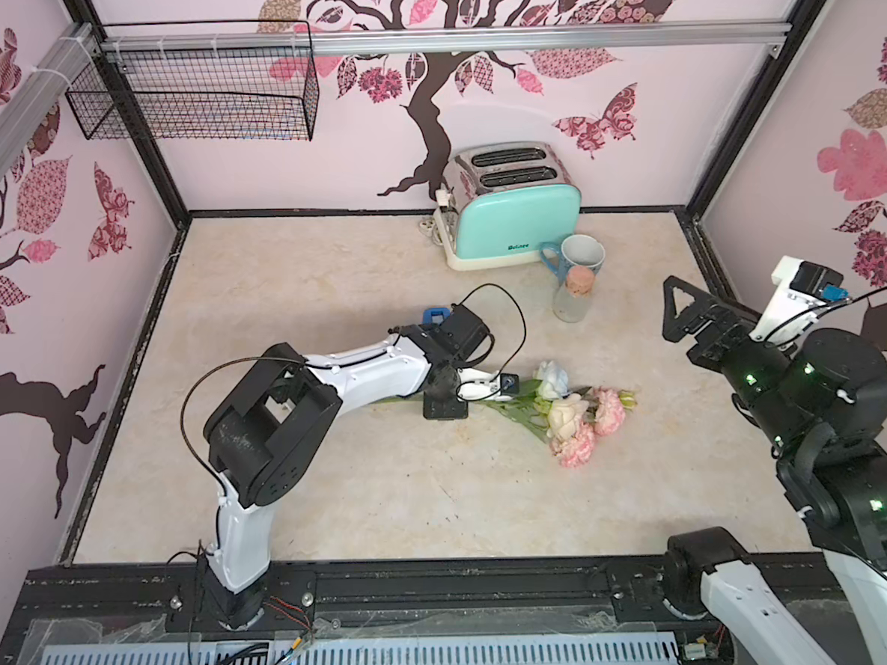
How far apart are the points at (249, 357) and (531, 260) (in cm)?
72.2
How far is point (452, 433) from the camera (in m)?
0.908
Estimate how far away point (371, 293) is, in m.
1.099
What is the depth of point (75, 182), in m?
0.880
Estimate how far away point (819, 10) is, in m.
0.895
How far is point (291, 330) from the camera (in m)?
1.056
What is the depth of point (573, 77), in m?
1.041
